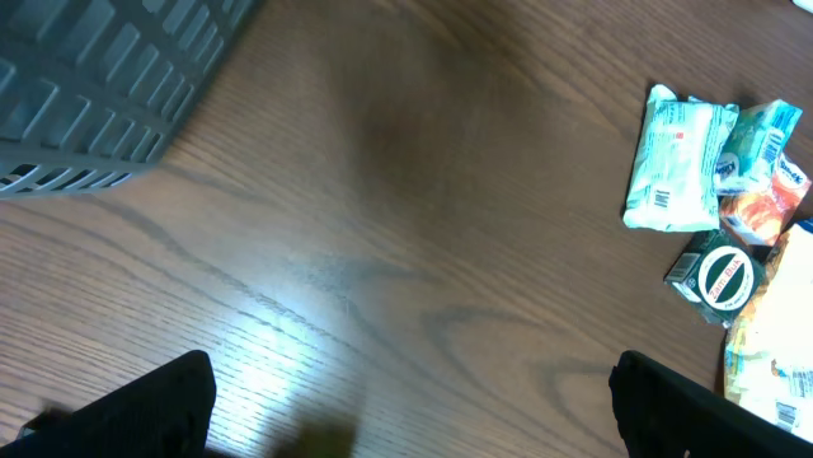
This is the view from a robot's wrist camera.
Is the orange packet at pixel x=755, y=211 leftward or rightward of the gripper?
Right.
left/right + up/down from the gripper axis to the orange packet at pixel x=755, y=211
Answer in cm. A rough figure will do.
Right by 30 centimeters, down by 7 centimeters.
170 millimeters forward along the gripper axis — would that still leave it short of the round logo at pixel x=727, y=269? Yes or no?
Yes.
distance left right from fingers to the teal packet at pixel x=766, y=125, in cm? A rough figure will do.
Right by 29 centimeters.
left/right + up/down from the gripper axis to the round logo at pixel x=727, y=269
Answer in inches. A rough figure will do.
Right by 11 inches, down by 5 inches.
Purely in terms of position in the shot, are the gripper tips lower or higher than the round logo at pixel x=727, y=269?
Lower.
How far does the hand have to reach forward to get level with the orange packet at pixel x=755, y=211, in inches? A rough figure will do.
~10 inches.
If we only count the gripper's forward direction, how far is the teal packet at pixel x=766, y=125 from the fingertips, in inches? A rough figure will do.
~10 inches.
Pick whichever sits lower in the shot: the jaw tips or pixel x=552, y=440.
Pixel x=552, y=440.
